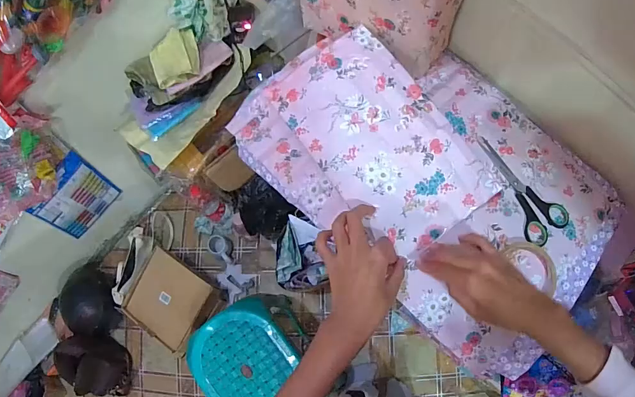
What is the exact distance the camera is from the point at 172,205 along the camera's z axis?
1.633 m

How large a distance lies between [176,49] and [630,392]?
3.767 feet

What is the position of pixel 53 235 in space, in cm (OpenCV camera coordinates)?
(-95.9, 10.4, 117.0)

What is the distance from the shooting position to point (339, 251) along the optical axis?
0.418m

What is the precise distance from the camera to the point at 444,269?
406mm

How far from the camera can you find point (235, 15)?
96.3cm

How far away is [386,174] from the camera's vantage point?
468mm

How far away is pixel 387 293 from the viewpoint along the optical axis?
1.329 feet

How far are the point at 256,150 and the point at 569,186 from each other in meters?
0.438

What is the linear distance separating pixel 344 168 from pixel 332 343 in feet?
0.677

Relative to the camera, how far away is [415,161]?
46.4 centimetres

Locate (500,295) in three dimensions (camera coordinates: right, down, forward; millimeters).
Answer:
(182, 95, 351)

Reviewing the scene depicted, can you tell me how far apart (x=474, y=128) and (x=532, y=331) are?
28.7 cm

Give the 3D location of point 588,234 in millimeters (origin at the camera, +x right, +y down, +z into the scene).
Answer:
(369, 42, 443)

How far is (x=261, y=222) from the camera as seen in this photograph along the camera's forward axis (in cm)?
125.0

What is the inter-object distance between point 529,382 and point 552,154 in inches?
20.46

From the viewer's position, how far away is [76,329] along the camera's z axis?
1.307m
